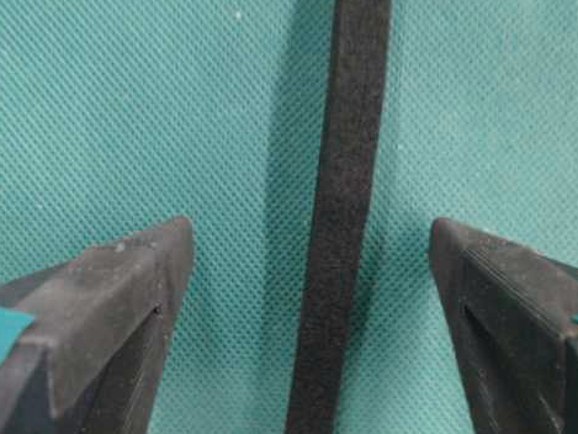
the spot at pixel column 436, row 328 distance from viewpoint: 0.173 metres.
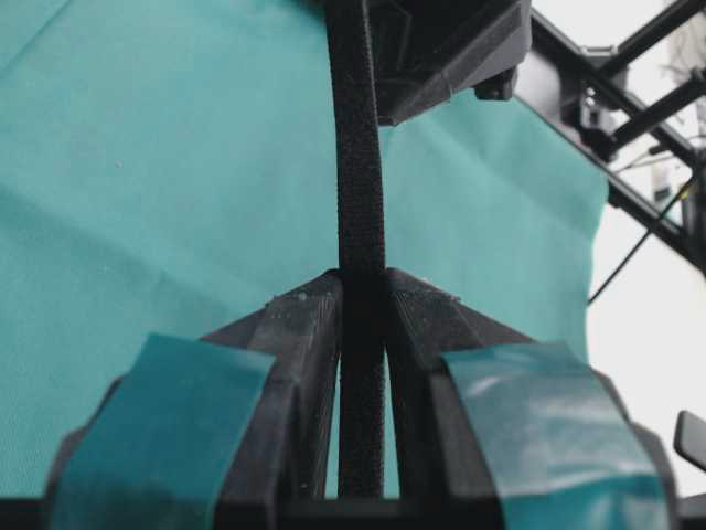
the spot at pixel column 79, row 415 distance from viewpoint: 0.345 metres.
